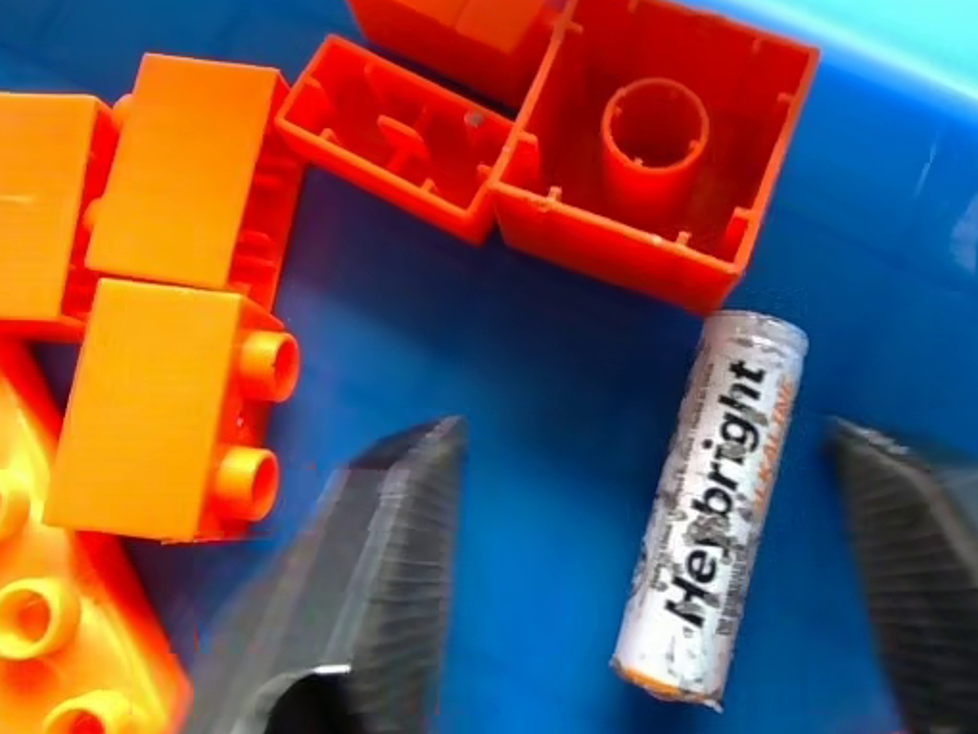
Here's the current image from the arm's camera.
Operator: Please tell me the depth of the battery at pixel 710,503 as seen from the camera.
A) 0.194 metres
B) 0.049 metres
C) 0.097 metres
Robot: C
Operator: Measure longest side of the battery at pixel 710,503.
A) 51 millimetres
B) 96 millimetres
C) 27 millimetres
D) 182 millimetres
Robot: A
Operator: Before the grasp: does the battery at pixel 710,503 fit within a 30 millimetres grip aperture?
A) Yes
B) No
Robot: A
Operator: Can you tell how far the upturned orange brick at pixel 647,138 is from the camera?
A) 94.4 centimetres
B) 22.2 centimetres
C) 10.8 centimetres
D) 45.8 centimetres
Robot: C
